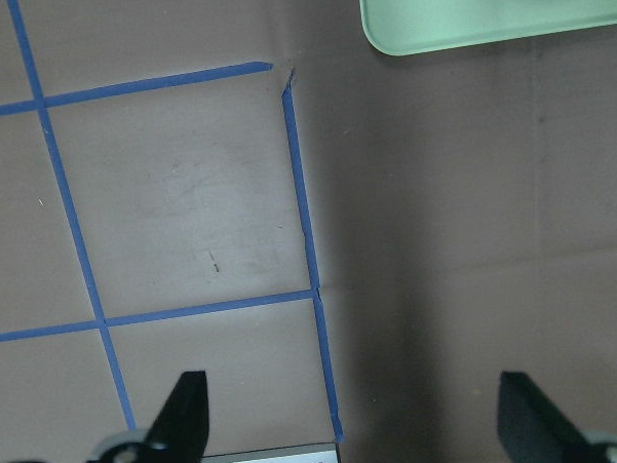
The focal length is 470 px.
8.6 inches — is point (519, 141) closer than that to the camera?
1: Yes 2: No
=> 2
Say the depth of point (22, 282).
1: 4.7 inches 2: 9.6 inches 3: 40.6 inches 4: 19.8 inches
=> 4
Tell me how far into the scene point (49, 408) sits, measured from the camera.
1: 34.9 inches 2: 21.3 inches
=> 2
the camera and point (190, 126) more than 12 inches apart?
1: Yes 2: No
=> 1
